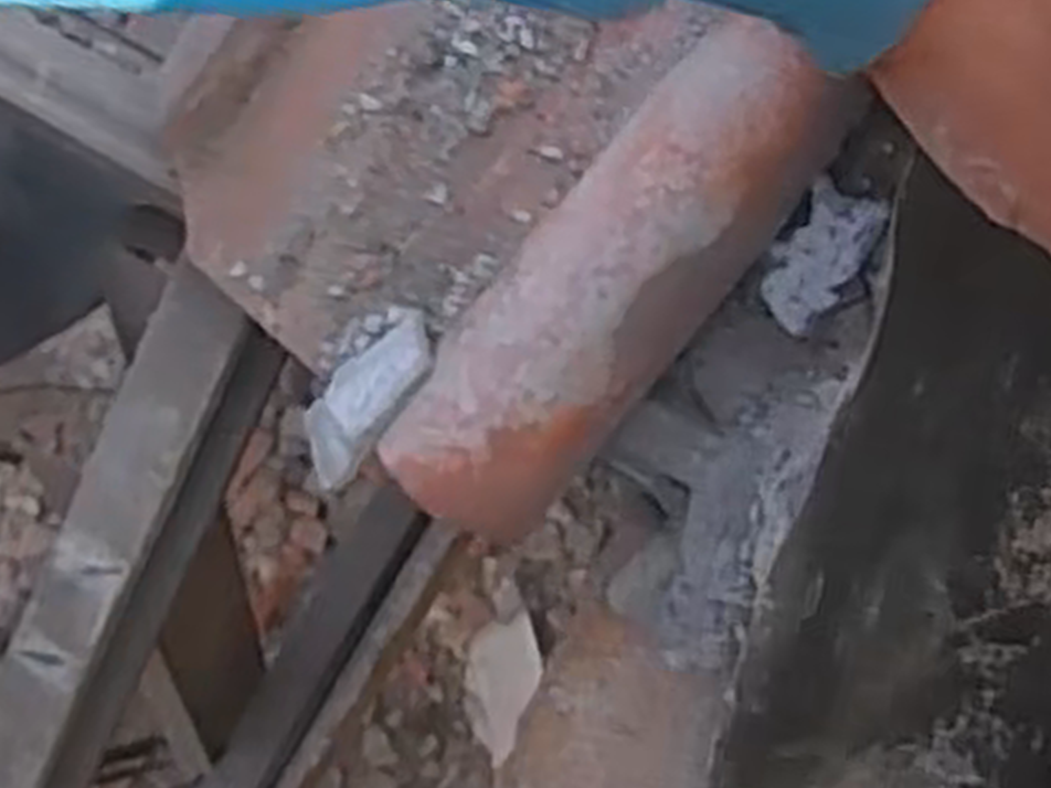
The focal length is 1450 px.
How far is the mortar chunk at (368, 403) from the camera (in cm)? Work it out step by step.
Endpoints: (423, 316), (312, 477)
Physical size ≈ 7.5 cm
Size in pixels = √((423 − 312)² + (477 − 316)²) = 196 px
Depth = focal length × physical size ÷ size in pixels = 1450 × 7.5 ÷ 196 = 55.5 cm
